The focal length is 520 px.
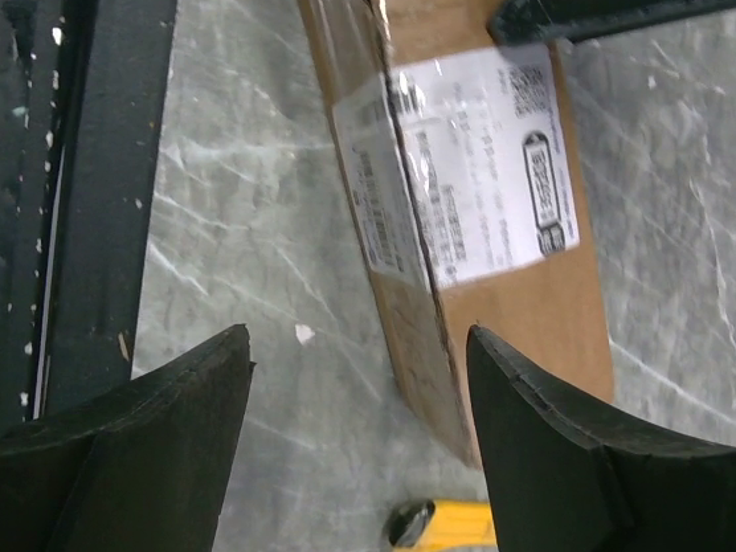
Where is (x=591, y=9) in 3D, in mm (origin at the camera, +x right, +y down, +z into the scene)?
(65, -78, 149)

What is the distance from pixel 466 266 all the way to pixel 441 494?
0.524ft

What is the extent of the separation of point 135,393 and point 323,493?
189 mm

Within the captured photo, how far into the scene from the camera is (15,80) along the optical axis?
0.194 metres

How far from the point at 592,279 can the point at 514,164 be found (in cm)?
6.0

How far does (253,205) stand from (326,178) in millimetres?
36

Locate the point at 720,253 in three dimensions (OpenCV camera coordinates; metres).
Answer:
(0.231, -0.015, 0.334)

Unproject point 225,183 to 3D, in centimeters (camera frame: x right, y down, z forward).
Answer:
(-6.1, -4.0, 22.5)

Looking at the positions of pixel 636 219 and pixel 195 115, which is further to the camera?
pixel 636 219

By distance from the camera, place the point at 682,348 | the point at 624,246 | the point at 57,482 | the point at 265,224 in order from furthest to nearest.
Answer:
the point at 682,348
the point at 624,246
the point at 265,224
the point at 57,482

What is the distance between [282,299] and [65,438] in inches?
6.74

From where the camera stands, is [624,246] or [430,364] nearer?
[430,364]

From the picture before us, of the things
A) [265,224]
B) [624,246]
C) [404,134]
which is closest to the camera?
[404,134]

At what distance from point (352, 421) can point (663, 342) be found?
0.209 metres

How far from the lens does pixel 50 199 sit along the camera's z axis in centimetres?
20.5

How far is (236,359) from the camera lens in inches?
5.22

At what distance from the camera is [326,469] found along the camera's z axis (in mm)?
259

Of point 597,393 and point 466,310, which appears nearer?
point 466,310

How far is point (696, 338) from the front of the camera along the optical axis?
33.6cm

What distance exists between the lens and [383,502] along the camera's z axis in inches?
10.72

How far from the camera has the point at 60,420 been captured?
3.25 inches

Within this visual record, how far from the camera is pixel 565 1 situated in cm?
15.3

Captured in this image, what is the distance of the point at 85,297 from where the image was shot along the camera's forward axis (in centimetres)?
21.4
